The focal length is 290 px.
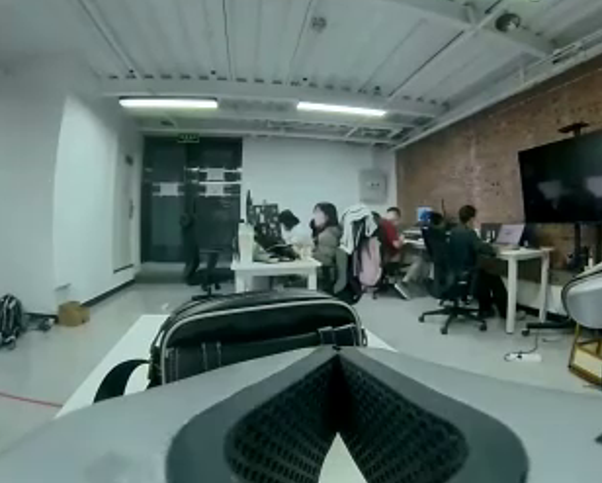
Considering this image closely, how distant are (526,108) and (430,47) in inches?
50.54

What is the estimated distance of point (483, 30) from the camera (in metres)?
1.827

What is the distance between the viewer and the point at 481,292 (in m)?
2.728

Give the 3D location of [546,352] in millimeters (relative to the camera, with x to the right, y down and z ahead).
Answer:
(1834, 914, 1779)

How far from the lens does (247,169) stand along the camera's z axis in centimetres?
488.1

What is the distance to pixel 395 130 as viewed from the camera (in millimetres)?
4852

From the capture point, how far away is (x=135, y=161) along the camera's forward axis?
457.2 centimetres

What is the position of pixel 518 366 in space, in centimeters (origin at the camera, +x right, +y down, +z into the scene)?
(150.2, 93.2, 171.1)

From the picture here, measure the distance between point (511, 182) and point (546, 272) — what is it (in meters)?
1.134

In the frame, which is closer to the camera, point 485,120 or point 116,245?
point 485,120

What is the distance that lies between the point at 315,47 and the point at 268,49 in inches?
19.92

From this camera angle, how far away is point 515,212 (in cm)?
283.3

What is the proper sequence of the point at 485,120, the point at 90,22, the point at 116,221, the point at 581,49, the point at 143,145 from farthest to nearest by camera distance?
1. the point at 143,145
2. the point at 116,221
3. the point at 485,120
4. the point at 90,22
5. the point at 581,49

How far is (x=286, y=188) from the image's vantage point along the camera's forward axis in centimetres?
502.4

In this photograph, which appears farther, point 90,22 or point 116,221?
point 116,221

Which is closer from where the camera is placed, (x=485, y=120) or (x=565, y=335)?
(x=565, y=335)

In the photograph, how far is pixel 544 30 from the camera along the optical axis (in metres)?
1.829

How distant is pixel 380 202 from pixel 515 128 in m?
2.761

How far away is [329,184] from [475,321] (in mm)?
3318

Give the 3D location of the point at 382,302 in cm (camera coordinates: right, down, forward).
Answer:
(101.6, 78.5, 364.6)

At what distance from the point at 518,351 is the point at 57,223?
4.346m

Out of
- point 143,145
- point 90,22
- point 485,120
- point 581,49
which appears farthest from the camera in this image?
point 143,145

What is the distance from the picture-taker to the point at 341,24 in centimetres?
227.6
